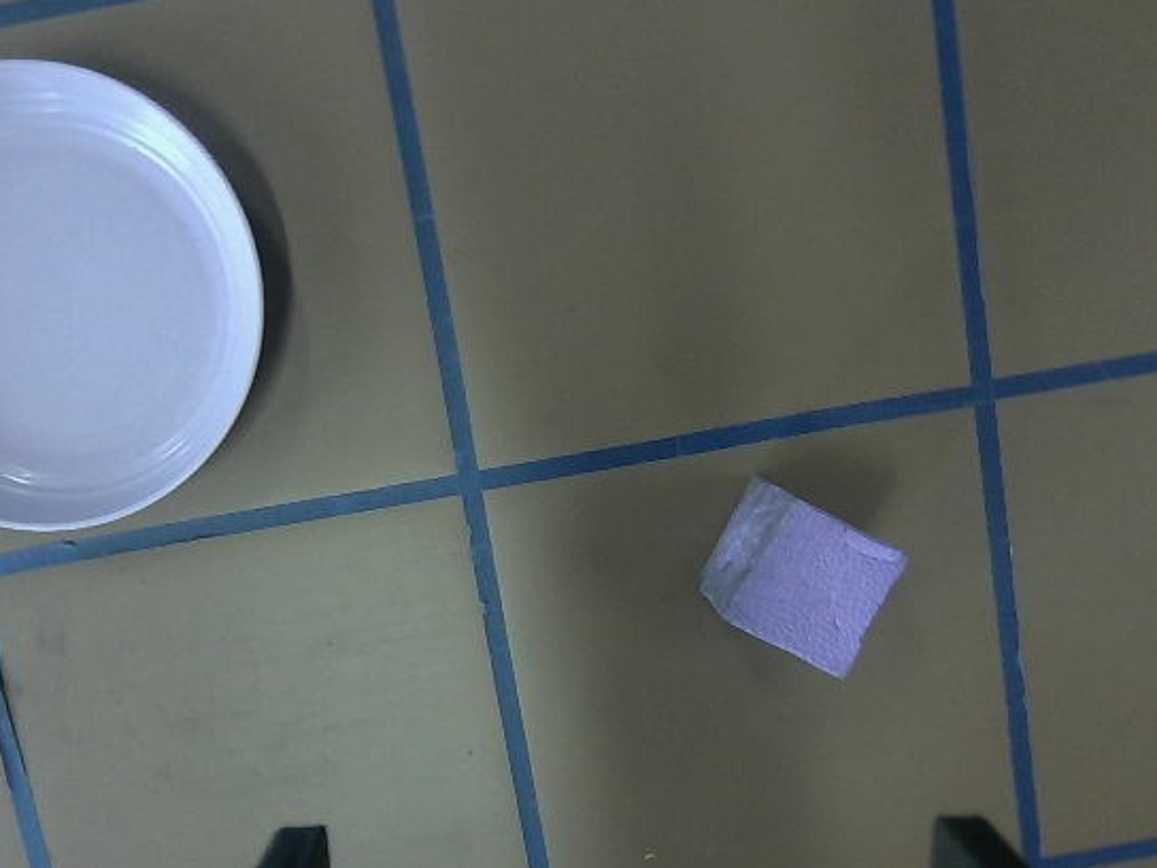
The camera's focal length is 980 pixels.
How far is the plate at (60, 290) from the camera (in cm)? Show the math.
Real size: about 19.9 cm
Opposite edges: (60, 64), (60, 528)
Size in the image = 528 - 64 = 464 px
Distance = focal length * real size / size in the image = 980 * 19.9 / 464 = 42.0 cm
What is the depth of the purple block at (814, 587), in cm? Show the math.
Real size: about 7.5 cm
Opposite edges: (722, 538), (872, 618)
Size in the image = sqrt((872 - 722)^2 + (618 - 538)^2) = 170 px
Distance = focal length * real size / size in the image = 980 * 7.5 / 170 = 43.2 cm
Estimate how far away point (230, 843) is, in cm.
47.9
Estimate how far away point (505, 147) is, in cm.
43.8
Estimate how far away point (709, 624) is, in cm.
46.6
